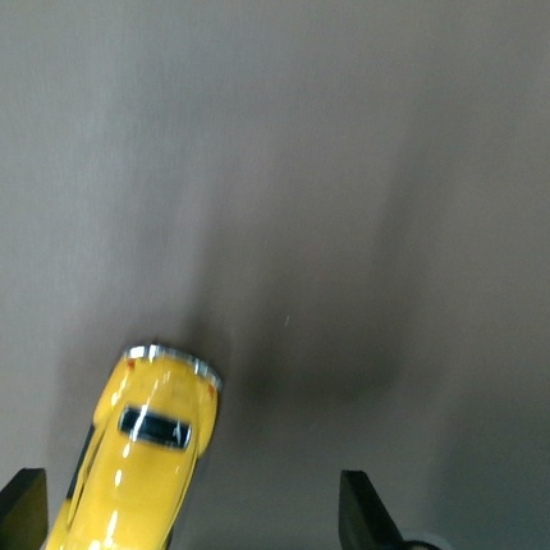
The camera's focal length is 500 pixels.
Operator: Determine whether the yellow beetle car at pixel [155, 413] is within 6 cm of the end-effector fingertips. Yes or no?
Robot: Yes.
